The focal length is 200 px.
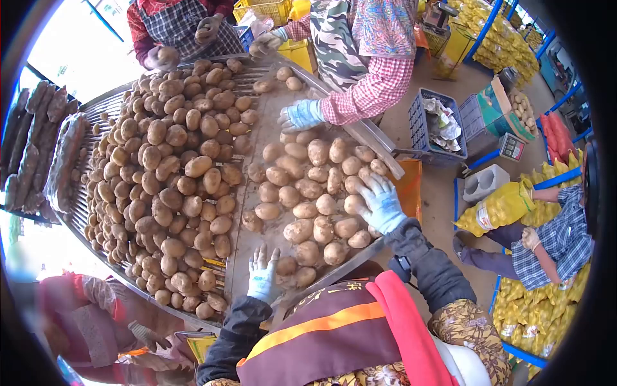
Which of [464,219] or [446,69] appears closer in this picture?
[464,219]

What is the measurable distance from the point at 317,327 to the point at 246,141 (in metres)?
0.50

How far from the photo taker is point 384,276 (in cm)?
29.6

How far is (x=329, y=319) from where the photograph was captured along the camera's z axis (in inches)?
9.36

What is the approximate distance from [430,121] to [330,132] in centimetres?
97.6

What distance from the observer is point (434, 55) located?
1.36 metres

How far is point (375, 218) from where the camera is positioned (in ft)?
1.38

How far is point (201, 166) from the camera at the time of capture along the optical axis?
0.47 meters

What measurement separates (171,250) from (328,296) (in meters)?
0.43

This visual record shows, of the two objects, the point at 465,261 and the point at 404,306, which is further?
the point at 465,261

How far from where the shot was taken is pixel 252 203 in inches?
22.19

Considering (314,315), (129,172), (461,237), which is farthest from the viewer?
(461,237)

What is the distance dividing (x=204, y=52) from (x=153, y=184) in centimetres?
59.9

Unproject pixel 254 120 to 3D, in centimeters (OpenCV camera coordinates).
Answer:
(-14.5, -23.0, 59.7)

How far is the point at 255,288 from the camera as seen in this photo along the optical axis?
416 mm

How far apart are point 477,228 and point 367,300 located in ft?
3.83

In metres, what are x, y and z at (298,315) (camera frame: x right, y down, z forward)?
(-0.003, 0.209, 0.283)

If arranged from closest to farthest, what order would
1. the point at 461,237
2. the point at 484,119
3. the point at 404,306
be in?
the point at 404,306
the point at 484,119
the point at 461,237

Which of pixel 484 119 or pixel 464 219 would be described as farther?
pixel 464 219

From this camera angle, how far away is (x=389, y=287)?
0.26 metres

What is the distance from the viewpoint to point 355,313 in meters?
0.23

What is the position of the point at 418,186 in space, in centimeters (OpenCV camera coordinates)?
(41.6, -1.6, 60.5)

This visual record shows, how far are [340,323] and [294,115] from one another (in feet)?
1.62
